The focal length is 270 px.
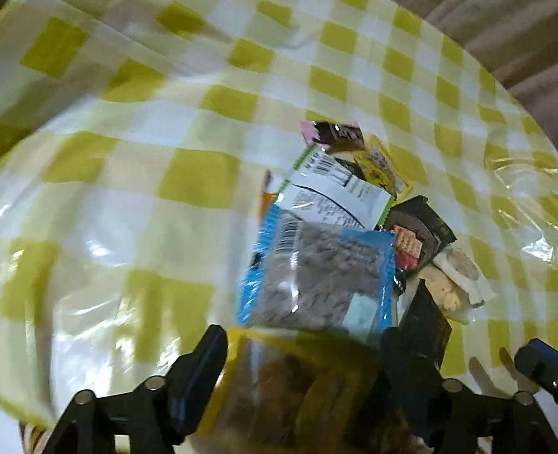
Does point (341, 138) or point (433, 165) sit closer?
point (341, 138)

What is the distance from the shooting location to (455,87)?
0.394 metres

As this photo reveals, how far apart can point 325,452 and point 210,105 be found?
311 millimetres

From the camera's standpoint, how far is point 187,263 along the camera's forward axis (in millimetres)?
167

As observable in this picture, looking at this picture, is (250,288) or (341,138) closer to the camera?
(250,288)

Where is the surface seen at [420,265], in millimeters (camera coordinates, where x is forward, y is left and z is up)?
(195, -114, -29)

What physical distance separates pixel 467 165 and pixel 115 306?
1.674ft

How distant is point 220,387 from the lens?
13.1 cm

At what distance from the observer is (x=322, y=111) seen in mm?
310

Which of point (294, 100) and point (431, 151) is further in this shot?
point (431, 151)

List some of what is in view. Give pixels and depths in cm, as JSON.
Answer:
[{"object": "blue packet", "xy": [320, 281], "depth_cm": 15.4}]

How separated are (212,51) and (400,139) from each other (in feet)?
0.915

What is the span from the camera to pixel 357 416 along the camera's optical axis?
14.0 centimetres

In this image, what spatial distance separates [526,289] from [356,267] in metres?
0.365

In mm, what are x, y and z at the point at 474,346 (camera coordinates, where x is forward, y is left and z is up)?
(198, -194, -115)

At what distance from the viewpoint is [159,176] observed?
0.194 meters

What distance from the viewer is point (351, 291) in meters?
0.157

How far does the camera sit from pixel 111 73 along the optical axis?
0.216 m
